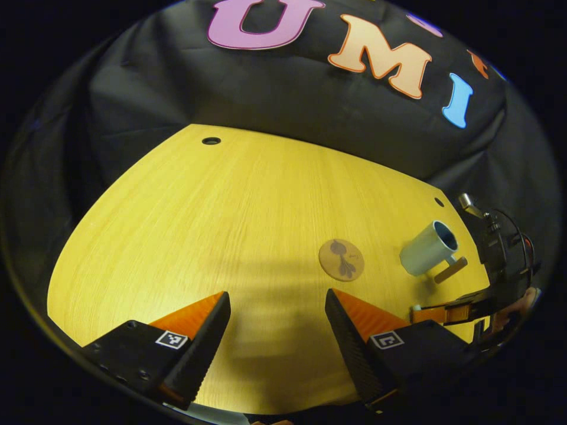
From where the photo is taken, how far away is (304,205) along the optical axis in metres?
0.371

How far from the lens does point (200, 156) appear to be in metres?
0.413

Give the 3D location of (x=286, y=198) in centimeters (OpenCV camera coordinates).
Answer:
(0.5, -3.1, 37.4)

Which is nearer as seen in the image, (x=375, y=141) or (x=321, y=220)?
(x=321, y=220)

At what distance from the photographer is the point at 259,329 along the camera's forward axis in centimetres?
18.3

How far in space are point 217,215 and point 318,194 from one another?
223mm

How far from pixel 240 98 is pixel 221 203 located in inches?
16.53

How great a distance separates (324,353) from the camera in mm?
170

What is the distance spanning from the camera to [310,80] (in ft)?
1.389

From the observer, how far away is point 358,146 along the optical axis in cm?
59.5

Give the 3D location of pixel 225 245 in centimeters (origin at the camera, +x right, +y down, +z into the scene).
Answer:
(-8.4, 5.4, 26.2)

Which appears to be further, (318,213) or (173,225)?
(318,213)

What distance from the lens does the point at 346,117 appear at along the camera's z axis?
0.511 m

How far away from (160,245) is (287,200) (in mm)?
247

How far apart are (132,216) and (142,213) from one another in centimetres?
1.9

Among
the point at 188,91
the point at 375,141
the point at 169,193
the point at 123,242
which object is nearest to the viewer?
the point at 123,242

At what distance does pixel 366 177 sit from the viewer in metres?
0.534

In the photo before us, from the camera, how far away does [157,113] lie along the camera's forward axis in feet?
1.463

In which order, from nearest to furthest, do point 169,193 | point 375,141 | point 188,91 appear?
1. point 169,193
2. point 188,91
3. point 375,141

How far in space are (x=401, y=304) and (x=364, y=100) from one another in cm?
61.4

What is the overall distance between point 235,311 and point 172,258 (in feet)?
0.386

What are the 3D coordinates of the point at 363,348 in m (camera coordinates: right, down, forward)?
(0.041, 0.077, 0.065)

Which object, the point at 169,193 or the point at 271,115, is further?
the point at 271,115
